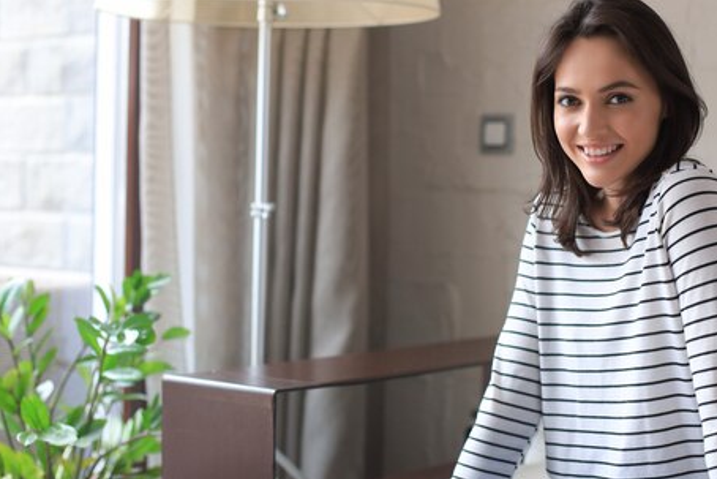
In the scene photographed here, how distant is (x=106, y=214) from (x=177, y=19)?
48cm

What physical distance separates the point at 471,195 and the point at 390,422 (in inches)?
22.9

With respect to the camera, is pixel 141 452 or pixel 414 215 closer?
pixel 141 452

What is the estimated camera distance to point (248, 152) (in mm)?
2892

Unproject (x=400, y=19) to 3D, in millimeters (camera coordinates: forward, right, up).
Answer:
(2566, 77, 406)

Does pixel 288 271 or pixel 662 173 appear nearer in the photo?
pixel 662 173

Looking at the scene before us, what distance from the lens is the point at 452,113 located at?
10.2 feet

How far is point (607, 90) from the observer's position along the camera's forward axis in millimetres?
1662

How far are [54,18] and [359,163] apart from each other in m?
0.70

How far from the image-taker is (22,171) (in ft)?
9.02

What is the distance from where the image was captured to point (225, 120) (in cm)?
282

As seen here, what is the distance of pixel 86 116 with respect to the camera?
112 inches

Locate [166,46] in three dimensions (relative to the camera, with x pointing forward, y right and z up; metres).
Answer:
(2.78, -0.38, 0.39)

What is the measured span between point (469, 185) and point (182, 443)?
1.17m

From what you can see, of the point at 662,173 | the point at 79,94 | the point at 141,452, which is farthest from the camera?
the point at 79,94

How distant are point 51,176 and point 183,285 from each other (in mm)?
344

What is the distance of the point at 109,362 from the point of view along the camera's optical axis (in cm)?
234

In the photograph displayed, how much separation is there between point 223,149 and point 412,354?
2.25ft

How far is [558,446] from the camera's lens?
170 cm

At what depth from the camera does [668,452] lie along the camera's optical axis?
1597 mm

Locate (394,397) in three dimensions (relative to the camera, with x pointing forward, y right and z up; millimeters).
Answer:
(3232, 83, -367)

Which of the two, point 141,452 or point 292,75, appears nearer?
point 141,452

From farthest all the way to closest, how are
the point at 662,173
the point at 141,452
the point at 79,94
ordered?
the point at 79,94
the point at 141,452
the point at 662,173
